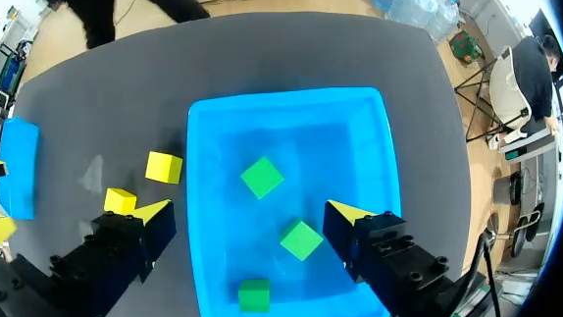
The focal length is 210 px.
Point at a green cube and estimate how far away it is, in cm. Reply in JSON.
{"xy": [262, 177], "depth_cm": 18.3}
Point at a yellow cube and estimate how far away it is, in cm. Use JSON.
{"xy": [164, 168], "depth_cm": 20.1}
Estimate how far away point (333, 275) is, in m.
0.179
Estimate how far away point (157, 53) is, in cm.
28.2
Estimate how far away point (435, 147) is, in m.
0.206
